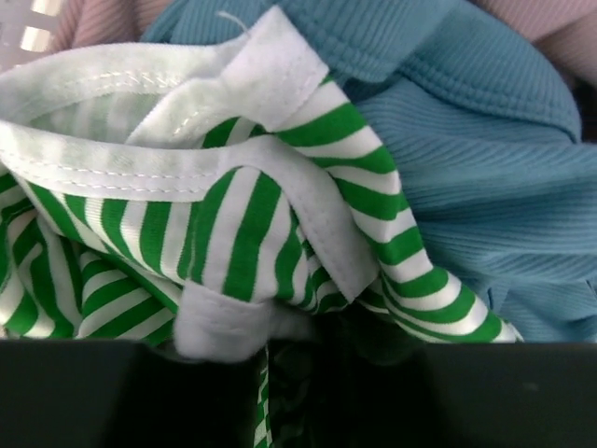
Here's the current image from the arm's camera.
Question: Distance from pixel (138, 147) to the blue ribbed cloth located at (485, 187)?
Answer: 9.3 centimetres

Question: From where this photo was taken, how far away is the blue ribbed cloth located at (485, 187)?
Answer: 9.7 centimetres

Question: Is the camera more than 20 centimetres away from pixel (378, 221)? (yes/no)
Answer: no

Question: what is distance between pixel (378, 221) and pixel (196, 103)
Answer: 5.2 centimetres

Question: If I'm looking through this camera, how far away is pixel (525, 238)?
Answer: 10.0 centimetres

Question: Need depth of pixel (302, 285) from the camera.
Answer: 8.5 centimetres

